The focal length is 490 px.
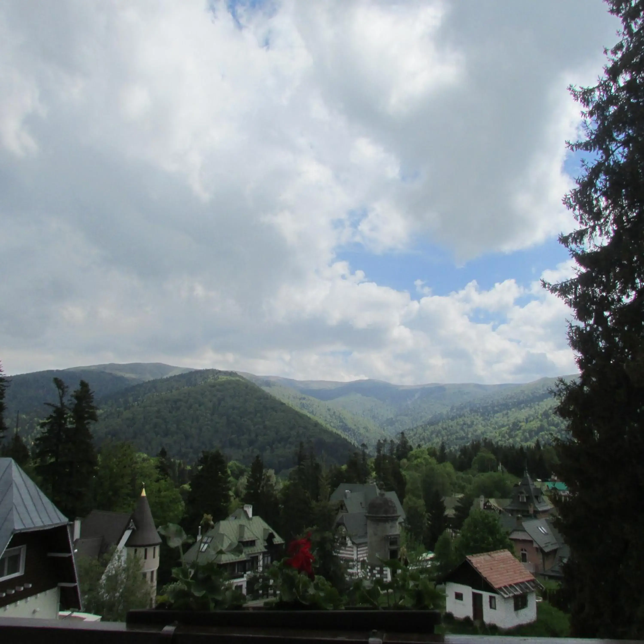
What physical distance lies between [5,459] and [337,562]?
61.1ft

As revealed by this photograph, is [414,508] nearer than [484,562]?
No

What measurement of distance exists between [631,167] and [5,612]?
15.1 m

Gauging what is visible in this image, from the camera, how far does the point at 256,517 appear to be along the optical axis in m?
39.8

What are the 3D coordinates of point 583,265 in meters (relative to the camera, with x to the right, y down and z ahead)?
(5.44, -1.17, 10.16)

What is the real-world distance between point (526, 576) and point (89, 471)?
25.5 metres

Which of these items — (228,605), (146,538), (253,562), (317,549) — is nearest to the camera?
(228,605)

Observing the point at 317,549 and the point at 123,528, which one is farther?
the point at 123,528

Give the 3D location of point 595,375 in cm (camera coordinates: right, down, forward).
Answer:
(534, 104, 955)

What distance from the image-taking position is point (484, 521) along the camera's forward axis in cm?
2984

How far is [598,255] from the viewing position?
9836 mm

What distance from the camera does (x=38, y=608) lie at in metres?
10.7

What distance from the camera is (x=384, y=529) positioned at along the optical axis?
1351 inches

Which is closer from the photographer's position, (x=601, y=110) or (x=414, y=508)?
(x=601, y=110)

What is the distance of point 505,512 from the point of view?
6075cm

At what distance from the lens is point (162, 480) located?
45.5 metres

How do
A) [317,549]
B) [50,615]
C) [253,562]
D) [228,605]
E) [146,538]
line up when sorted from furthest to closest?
[253,562] > [146,538] > [317,549] > [50,615] > [228,605]

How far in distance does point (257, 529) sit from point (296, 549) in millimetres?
38802

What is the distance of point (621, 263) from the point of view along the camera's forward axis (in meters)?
9.56

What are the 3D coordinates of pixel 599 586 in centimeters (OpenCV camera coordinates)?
(516, 493, 912)

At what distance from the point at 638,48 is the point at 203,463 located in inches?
1476

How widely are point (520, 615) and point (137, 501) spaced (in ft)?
70.8

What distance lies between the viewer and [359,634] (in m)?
1.57
